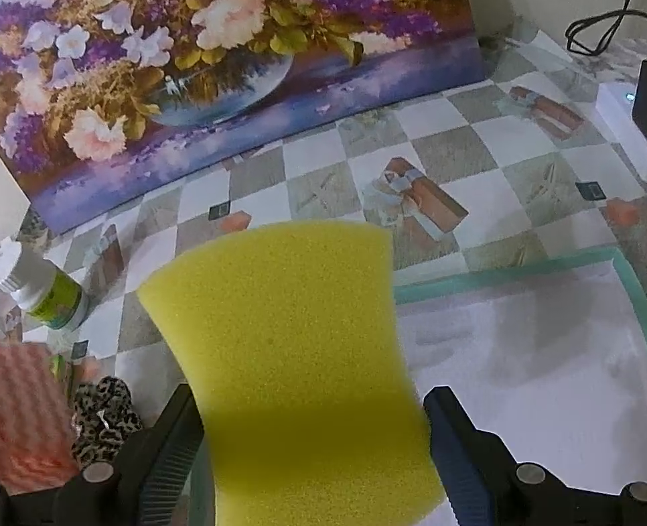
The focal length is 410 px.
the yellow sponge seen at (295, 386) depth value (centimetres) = 10
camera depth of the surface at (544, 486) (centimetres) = 6
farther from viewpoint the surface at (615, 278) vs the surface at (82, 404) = surface at (82, 404)
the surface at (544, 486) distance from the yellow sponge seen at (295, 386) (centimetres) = 6
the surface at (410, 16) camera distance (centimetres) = 36
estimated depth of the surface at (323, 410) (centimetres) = 10
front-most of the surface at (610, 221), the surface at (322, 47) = surface at (610, 221)
